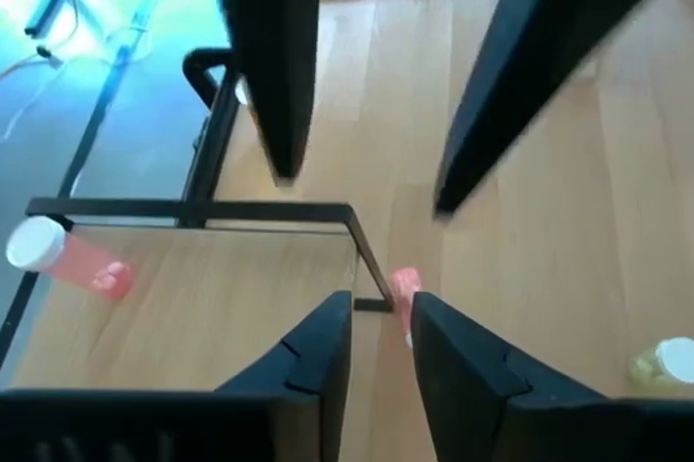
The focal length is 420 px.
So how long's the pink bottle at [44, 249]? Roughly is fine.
7 centimeters
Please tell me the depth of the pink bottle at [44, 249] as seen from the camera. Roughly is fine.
20 centimeters
